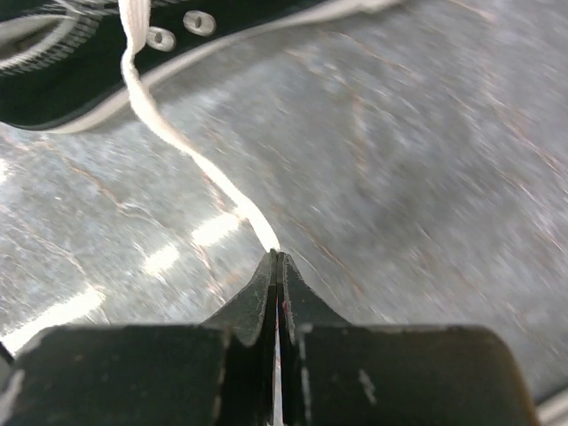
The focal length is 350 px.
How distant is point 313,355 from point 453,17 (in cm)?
18.9

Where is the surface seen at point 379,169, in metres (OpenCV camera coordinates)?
(0.051, -0.023, 0.184)

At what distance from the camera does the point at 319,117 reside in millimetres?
178

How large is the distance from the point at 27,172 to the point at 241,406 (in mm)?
196

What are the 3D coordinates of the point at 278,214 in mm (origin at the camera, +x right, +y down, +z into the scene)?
(-2, 0, 191)

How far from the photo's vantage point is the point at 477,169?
18.3 centimetres

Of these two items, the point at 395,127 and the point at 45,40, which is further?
the point at 395,127

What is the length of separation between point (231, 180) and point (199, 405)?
161mm

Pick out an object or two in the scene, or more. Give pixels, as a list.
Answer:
- lace (177, 141)

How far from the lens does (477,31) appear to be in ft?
0.547

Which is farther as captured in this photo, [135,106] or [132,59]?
[135,106]

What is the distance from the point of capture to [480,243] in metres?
0.194

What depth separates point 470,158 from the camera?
0.597 ft

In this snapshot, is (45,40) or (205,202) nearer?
(45,40)

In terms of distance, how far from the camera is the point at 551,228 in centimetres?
19.1

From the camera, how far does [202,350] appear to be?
0.033m

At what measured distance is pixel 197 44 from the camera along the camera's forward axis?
0.463ft

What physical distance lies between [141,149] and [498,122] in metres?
0.186
